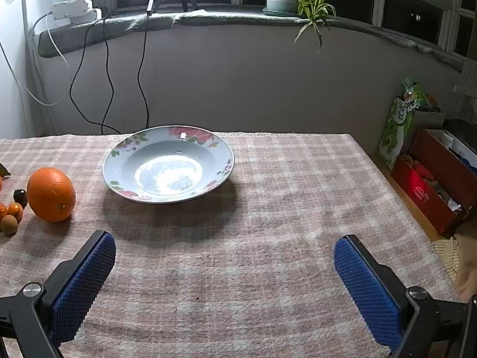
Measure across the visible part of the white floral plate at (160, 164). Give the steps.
Actual span ≈ 17.6 cm
Edges: (103, 164), (233, 164)
Span in the image = 233 − 103 = 130 px
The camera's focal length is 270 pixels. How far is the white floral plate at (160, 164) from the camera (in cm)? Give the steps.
Depth = focal length × actual span / span in the image = 270 × 17.6 / 130 = 36.6 cm
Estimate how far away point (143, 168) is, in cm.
37.2
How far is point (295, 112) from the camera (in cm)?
77.4
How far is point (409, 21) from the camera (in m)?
1.26
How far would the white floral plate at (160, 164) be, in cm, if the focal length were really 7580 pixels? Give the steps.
Depth = focal length × actual span / span in the image = 7580 × 17.6 / 130 = 1026.2 cm
